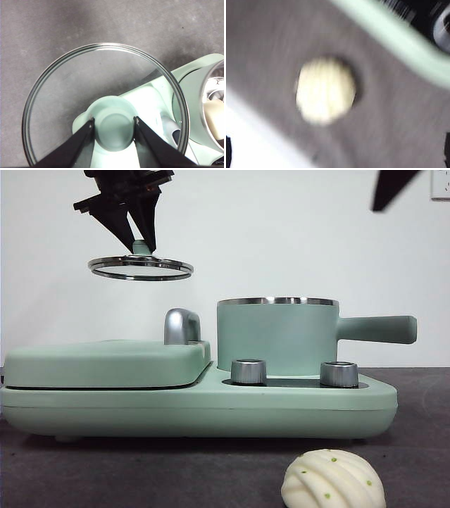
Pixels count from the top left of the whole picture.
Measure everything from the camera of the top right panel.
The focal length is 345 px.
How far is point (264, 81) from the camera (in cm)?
34.1
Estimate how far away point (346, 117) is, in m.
0.330
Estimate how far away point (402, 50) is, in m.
0.262
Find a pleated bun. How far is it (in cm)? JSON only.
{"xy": [325, 90], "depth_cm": 30.0}
